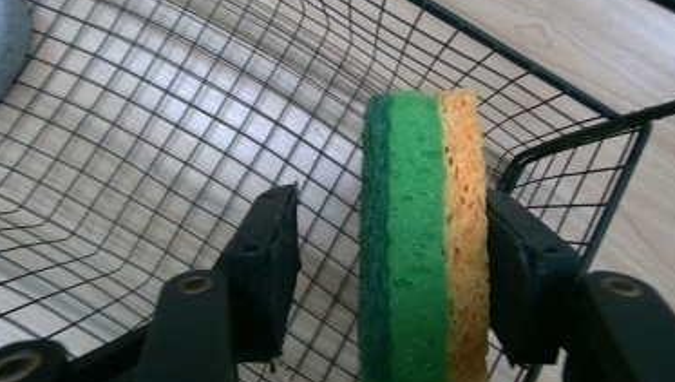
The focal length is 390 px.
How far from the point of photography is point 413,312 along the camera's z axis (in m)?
0.071

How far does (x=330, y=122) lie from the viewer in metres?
0.190

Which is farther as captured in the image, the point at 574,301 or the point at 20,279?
the point at 20,279

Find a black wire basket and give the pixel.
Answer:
(145, 109)

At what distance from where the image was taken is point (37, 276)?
17.3 cm

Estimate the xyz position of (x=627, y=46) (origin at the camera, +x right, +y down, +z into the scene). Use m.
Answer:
(0.151, -0.075, 0.199)

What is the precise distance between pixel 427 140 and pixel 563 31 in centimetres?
17.2

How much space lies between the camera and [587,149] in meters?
0.192

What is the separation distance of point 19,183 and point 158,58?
0.279ft

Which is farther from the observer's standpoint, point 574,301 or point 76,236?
point 76,236

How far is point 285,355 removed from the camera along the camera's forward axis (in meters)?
0.176

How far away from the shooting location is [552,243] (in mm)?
71

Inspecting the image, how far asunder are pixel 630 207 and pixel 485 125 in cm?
8.2

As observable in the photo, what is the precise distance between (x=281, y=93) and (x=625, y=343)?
16.6cm

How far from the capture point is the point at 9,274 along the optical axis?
17.6 cm

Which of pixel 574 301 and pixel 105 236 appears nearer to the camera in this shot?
pixel 574 301

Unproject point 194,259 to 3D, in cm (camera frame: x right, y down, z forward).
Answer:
(-6.5, 3.1, 18.1)

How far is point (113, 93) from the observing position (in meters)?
0.188
